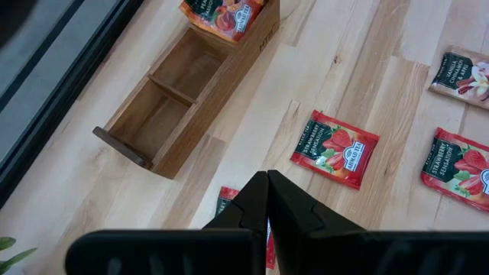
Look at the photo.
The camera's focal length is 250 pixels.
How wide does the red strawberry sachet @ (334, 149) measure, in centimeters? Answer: 7.3 cm
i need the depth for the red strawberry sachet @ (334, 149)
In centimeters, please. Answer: 26.6 cm
